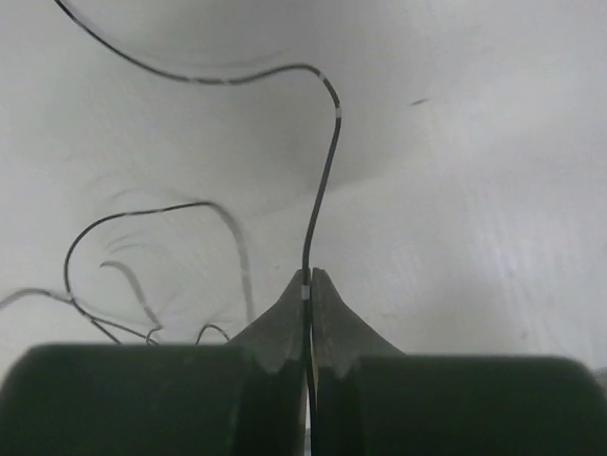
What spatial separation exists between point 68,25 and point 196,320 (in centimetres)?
16.2

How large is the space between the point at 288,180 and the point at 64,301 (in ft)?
0.529

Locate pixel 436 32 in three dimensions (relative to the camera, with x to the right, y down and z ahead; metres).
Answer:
(0.053, -0.077, 0.162)

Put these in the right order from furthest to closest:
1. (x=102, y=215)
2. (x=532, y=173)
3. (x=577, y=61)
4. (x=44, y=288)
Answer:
(x=44, y=288) > (x=102, y=215) > (x=532, y=173) > (x=577, y=61)

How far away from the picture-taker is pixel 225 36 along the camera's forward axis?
0.558 ft

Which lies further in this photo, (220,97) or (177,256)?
(177,256)

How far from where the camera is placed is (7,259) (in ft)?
0.782

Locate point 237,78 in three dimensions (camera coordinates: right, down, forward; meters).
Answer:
(-0.028, -0.064, 0.178)

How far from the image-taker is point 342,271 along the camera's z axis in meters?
0.221

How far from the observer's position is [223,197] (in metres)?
0.206

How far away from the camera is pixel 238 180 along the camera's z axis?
20.1 centimetres

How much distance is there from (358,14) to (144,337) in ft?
0.715

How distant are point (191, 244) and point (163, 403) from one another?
0.638 feet

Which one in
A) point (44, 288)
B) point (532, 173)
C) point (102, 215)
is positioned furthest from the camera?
point (44, 288)

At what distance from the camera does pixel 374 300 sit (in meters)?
0.229

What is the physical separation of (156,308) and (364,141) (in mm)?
156

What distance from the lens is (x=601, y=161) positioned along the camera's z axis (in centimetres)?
18.0

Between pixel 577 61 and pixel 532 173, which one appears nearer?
pixel 577 61

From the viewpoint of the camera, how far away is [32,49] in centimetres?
18.0

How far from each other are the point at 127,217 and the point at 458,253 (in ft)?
0.566

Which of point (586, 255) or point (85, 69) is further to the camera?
point (586, 255)

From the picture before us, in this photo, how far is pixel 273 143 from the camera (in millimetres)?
191

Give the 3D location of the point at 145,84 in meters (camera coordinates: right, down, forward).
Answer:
(-0.069, -0.063, 0.182)
